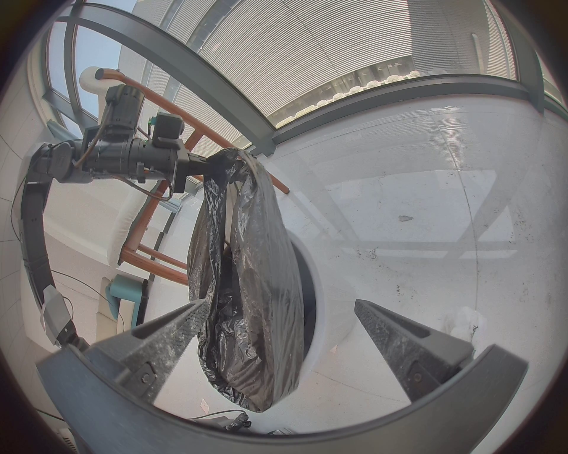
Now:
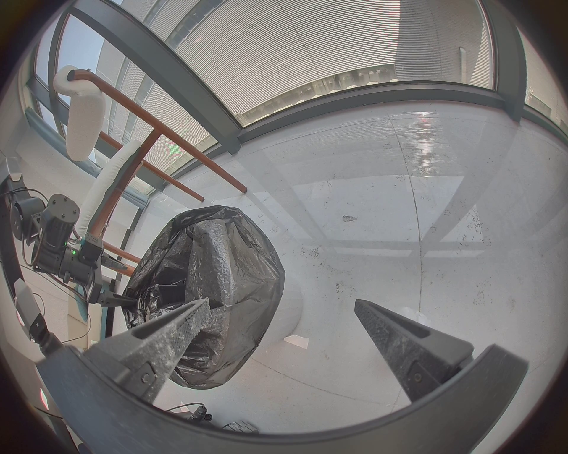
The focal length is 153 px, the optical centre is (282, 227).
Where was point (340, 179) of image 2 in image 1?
[390, 177]
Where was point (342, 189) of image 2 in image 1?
[394, 188]
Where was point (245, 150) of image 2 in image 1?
[279, 152]
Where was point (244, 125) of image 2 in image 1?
[277, 127]
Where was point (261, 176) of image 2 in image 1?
[304, 177]
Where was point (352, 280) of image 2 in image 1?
[412, 282]
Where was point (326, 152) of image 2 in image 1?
[371, 150]
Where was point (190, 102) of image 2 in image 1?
[224, 105]
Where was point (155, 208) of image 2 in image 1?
[187, 211]
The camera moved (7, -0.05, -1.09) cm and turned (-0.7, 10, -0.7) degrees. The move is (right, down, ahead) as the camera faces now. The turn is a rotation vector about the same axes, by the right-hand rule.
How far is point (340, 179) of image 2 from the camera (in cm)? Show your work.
Match in image 1: (390, 177)
Lens distortion: too large to triangulate
Depth ≈ 41.7 cm
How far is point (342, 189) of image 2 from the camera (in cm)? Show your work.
Match in image 1: (394, 188)
Lens distortion: too large to triangulate
Depth ≈ 40.1 cm
